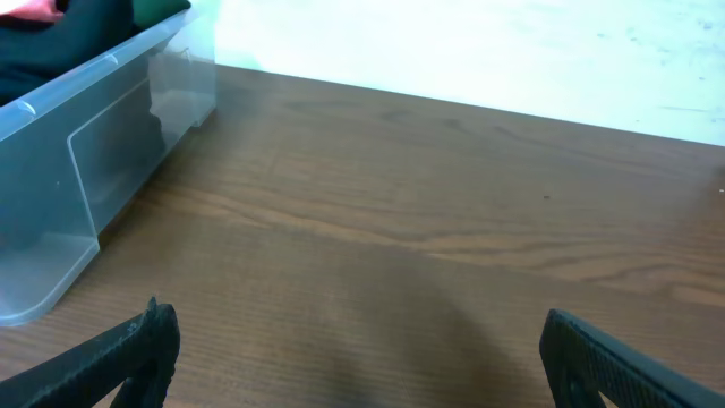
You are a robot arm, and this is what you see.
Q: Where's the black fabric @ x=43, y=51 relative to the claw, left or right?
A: left
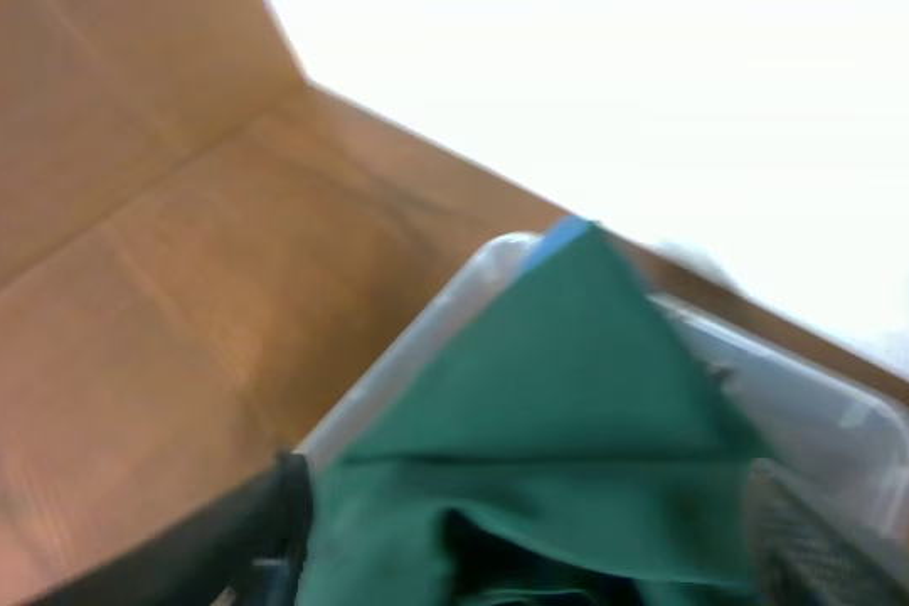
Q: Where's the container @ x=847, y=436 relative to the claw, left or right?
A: right
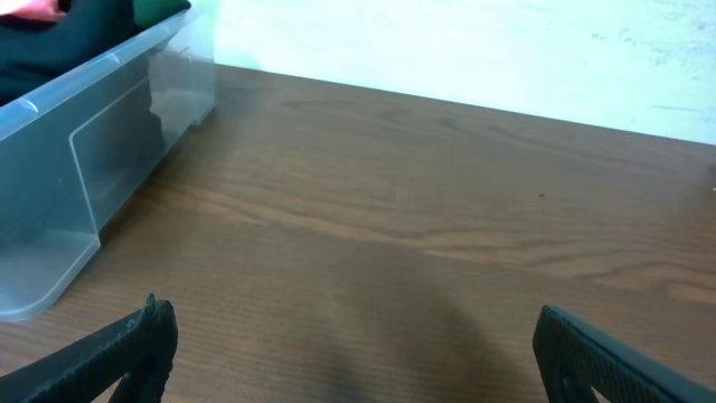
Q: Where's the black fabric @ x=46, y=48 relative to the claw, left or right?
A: left
